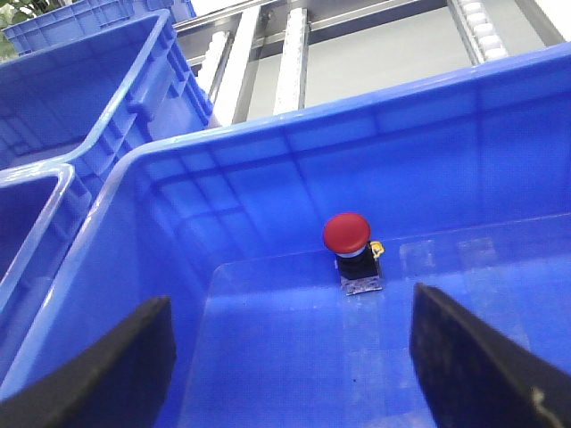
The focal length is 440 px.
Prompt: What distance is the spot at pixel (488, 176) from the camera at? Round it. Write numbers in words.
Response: thirty-six centimetres

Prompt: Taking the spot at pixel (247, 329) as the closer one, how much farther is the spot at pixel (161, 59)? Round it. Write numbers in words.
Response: fifteen centimetres

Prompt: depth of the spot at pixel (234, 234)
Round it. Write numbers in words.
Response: forty-three centimetres

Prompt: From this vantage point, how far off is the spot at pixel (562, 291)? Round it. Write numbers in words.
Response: thirty-four centimetres

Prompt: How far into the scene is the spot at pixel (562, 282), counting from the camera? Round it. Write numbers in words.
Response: thirty-five centimetres

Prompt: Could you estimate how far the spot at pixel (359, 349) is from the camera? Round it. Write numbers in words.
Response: thirty-six centimetres

